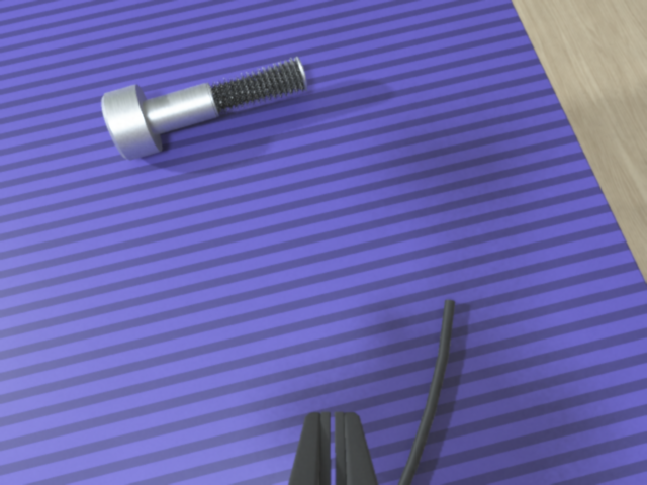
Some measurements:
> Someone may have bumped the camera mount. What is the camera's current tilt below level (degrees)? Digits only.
68
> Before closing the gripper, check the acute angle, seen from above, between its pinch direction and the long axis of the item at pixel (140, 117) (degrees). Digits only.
17
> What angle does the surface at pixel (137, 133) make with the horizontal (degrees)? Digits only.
57
